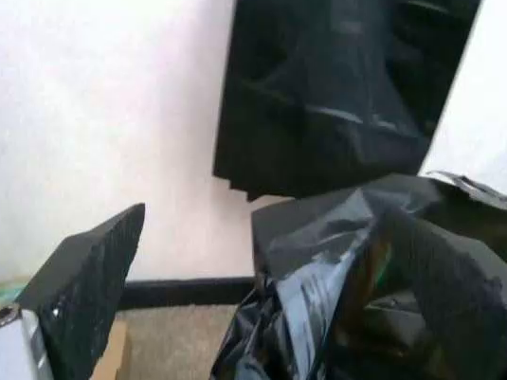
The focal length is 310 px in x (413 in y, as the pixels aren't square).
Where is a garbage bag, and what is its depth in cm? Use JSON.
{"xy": [341, 71], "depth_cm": 42.1}
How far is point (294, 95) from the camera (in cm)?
42.4
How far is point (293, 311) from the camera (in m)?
0.190
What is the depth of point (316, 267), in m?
0.197
